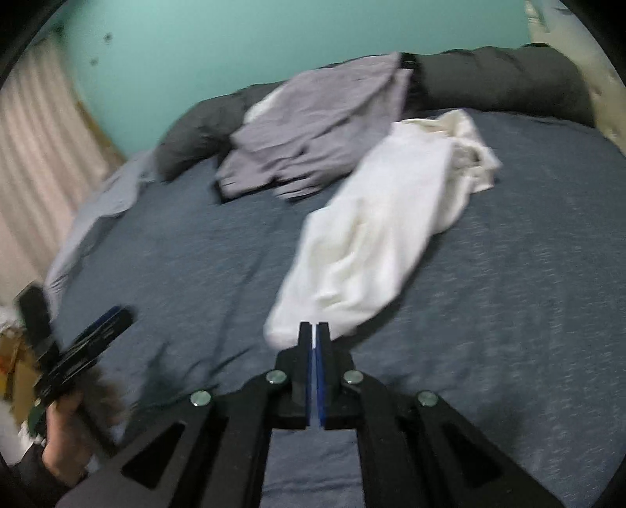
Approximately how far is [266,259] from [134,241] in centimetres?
57.7

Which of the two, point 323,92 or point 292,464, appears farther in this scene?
point 323,92

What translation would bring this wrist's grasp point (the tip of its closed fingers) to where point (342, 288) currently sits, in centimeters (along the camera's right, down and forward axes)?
(2.8, -1.7, 9.5)

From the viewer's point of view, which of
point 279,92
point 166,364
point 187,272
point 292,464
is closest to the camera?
point 292,464

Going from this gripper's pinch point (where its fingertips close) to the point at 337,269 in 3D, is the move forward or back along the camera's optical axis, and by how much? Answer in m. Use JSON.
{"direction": "forward", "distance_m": 0.103}

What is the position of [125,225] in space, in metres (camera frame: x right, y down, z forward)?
(-0.791, -0.179, 0.787)

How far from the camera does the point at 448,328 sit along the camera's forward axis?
0.652 ft

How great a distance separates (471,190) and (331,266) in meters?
0.241

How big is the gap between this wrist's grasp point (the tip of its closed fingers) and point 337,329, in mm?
90

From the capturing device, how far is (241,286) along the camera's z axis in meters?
0.325

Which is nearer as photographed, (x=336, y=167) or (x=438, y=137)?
(x=438, y=137)

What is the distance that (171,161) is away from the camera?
809mm

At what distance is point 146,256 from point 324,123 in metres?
0.527

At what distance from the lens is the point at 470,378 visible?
16.1 cm

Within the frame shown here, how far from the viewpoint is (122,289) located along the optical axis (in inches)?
18.08

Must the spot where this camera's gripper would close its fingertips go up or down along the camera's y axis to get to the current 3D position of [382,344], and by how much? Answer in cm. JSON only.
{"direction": "down", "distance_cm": 3.7}

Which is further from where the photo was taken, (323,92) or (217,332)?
(323,92)

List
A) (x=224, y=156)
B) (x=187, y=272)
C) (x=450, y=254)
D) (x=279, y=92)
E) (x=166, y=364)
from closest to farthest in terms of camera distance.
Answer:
(x=450, y=254), (x=166, y=364), (x=187, y=272), (x=279, y=92), (x=224, y=156)

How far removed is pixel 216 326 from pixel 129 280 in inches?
14.66

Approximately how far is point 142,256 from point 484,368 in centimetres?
70.6

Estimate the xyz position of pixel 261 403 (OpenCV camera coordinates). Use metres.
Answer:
(-0.015, 0.042, 0.064)

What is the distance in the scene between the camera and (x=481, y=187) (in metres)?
0.275

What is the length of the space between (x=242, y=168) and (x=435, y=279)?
1.481 ft

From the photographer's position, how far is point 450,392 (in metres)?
0.163

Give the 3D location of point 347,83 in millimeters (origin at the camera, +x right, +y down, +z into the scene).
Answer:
(88, -448, 455)

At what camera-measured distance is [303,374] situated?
0.083 m

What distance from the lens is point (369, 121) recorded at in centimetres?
45.4
